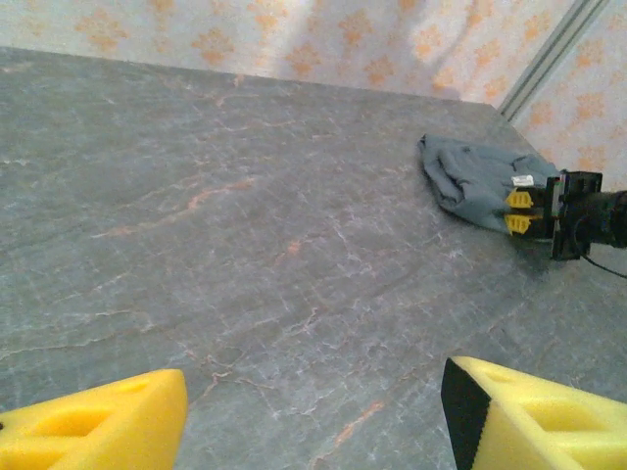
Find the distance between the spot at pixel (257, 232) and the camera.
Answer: 39.5 cm
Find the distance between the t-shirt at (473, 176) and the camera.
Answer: 56.4 cm
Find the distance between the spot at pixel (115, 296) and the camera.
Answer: 30.9 cm
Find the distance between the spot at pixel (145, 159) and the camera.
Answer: 41.8 cm
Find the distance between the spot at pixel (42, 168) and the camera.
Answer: 37.0 cm
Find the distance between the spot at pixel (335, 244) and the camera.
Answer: 41.6 cm
